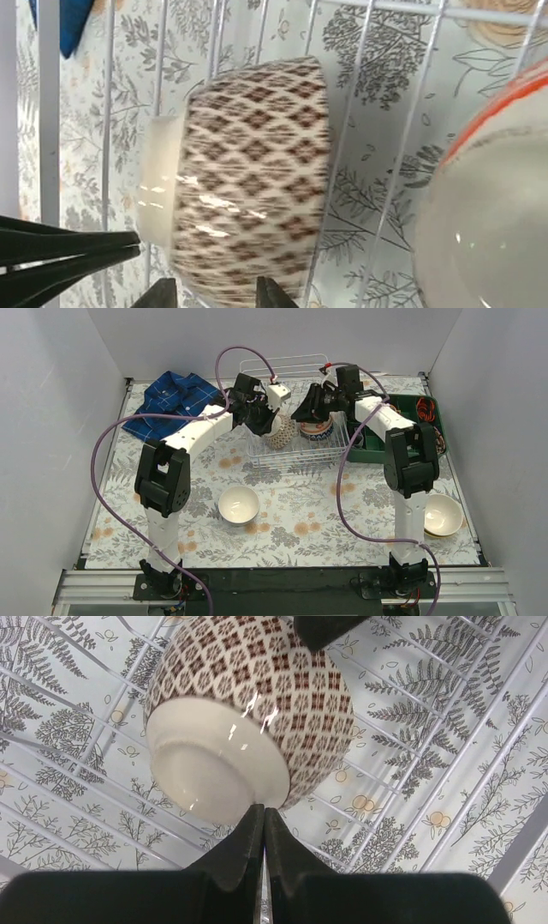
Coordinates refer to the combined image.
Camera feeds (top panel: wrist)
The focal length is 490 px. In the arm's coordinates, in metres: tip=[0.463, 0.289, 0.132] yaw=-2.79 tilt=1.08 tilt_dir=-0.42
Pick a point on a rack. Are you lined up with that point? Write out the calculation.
Rack: pixel (440, 12)
Spot straight below the gripper: (285, 271)
Offset right in the image: about 0.000 m
Offset up in the image: about 0.093 m
Image right, in the arm's axes = (cos(yaw), sin(yaw)) = (cos(-2.79), sin(-2.79)) = (-0.939, -0.344)
Image up, in the arm's axes = (-sin(yaw), cos(yaw)) = (0.344, -0.939)
Move = offset right * image right + offset up * image up = 0.000 * (-0.939, -0.344) + 0.093 * (0.344, -0.939) = (0.032, -0.087) m
New position = tip + move = (0.463, 0.289) + (0.032, -0.087) = (0.495, 0.202) m
Distance to move = sqrt(0.032^2 + (-0.087)^2) = 0.093 m
Lined up (within 0.02 m)? 0.093 >= 0.02, so no
